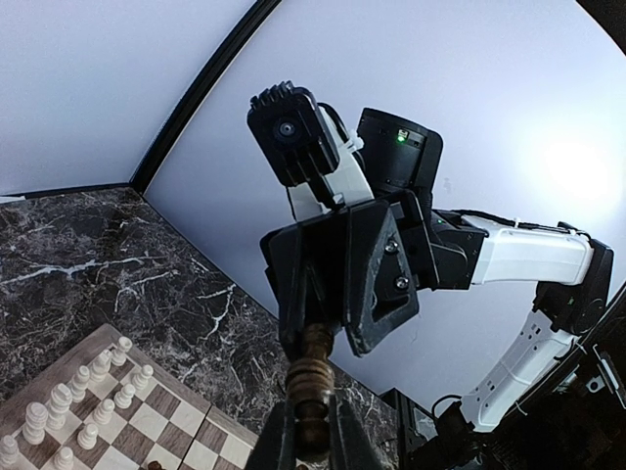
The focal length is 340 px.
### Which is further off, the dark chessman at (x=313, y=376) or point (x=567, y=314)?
point (x=567, y=314)

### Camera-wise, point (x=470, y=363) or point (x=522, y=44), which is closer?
point (x=522, y=44)

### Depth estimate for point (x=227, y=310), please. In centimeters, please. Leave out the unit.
52.8

